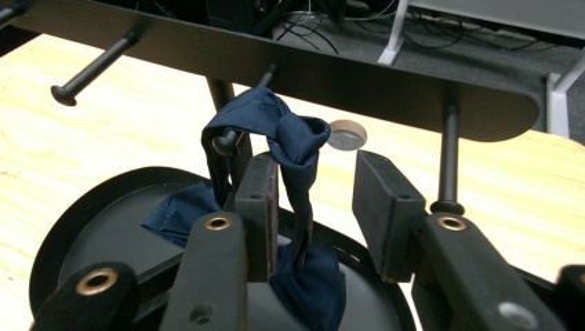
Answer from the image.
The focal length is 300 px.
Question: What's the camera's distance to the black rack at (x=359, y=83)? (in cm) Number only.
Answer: 10.6

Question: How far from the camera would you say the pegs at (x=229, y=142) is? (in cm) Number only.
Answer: 8.1

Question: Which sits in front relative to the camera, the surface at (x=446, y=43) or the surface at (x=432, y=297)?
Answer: surface at (x=432, y=297)

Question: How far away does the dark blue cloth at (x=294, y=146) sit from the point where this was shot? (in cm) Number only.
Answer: 9.0

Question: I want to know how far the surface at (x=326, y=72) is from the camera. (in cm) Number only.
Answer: 10.7

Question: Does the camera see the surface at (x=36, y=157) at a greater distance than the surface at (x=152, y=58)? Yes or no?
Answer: yes

